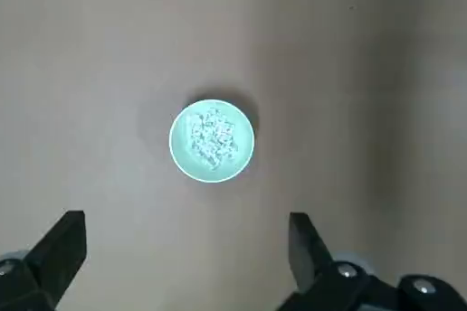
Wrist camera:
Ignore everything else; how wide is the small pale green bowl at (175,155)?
approx. 0.138 metres
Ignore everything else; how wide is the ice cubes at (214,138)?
approx. 0.075 metres
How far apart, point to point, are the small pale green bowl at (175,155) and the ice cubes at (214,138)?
approx. 0.074 metres
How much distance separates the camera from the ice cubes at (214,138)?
approx. 0.596 metres
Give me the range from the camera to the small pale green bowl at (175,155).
approx. 0.569 metres
